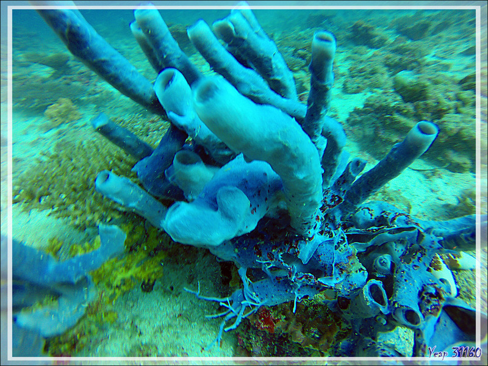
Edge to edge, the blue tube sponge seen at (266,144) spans 8 cm.
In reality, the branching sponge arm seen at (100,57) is 6 cm wide.
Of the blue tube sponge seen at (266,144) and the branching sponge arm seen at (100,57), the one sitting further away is the branching sponge arm.
